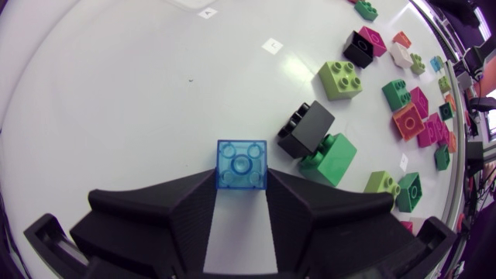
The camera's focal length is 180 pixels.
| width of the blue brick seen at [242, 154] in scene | 1.2 in |
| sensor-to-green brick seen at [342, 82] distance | 4.9 in |
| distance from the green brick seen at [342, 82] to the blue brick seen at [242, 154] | 4.0 in |
